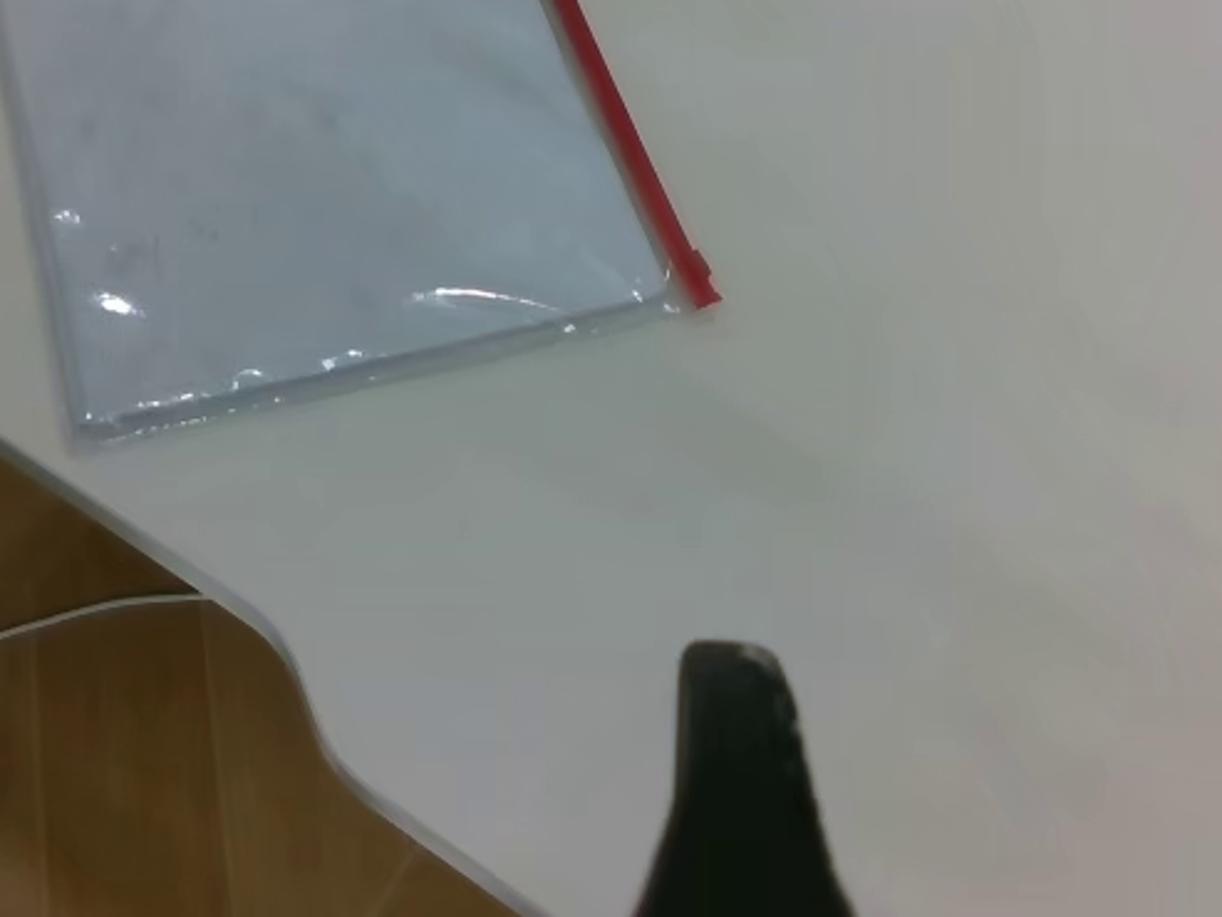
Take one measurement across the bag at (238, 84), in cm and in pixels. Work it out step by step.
Real span: about 23.5 cm
Edge pixels: (13, 136), (579, 8)
Span in the image = sqrt((579 - 13)^2 + (136 - 8)^2) = 580 px
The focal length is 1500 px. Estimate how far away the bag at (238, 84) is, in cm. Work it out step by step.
Distance = focal length * real span / span in the image = 1500 * 23.5 / 580 = 60.8 cm
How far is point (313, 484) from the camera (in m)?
0.52
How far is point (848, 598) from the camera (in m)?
0.51
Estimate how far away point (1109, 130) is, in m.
0.62
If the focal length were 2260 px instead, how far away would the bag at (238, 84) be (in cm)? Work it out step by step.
Distance = focal length * real span / span in the image = 2260 * 23.5 / 580 = 91.6 cm
